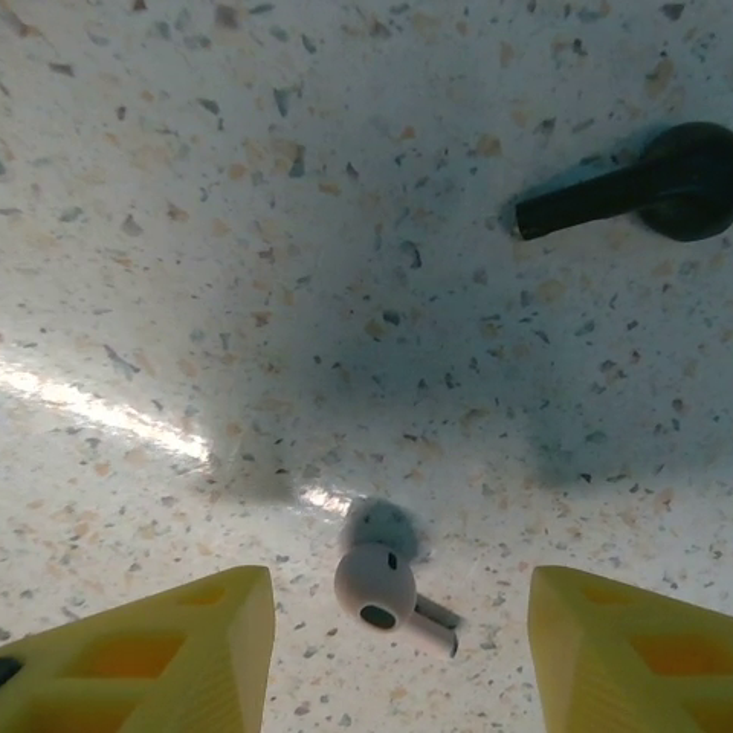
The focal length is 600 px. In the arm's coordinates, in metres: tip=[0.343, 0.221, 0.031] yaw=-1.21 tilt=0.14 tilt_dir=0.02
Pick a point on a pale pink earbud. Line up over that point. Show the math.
Pale pink earbud: pixel (374, 579)
Where the gripper would land: (396, 539)
Error right in the picture ≈ -0.004 m
Error up in the picture ≈ -0.003 m
Picture right, in the arm's axes = (cos(yaw), sin(yaw)) = (cos(-1.21), sin(-1.21)) = (0.353, -0.936)
Picture up, in the arm's axes = (-sin(yaw), cos(yaw)) = (0.936, 0.353)
Move = error right * picture right + error up * picture up = -0.004 * (0.353, -0.936) + (-0.003) * (0.936, 0.353) = (-0.004, 0.003) m
Target = tip + move = (0.343, 0.221) + (-0.004, 0.003) = (0.339, 0.224) m
Length of the move = sqrt((-0.004)^2 + 0.003^2) = 0.005 m
Lined up before moving (within 0.02 m)? 0.005 < 0.02, so yes
